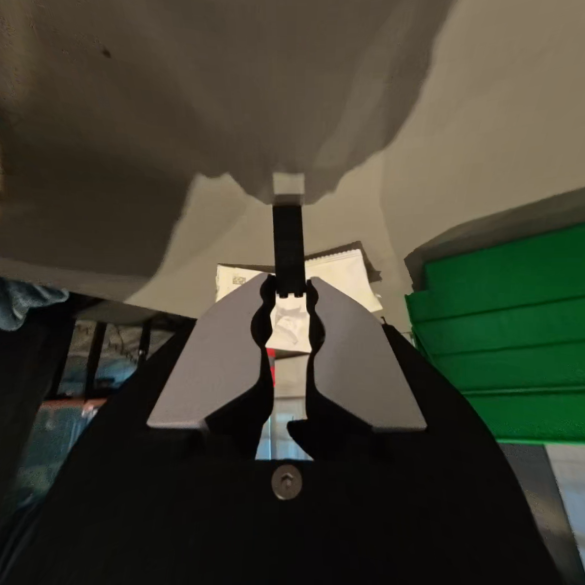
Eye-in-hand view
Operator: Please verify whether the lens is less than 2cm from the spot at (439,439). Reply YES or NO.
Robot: NO.
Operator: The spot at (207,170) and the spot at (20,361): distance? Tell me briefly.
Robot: Somewhere around 61.3cm.
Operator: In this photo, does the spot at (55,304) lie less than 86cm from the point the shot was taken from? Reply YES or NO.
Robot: YES.
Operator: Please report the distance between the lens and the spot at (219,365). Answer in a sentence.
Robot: The spot at (219,365) sits about 7.7cm away.
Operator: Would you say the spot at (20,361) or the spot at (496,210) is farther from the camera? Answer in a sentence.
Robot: The spot at (20,361) lies farther out.
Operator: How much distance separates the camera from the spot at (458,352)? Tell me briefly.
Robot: Roughly 18.1cm from the viewpoint.
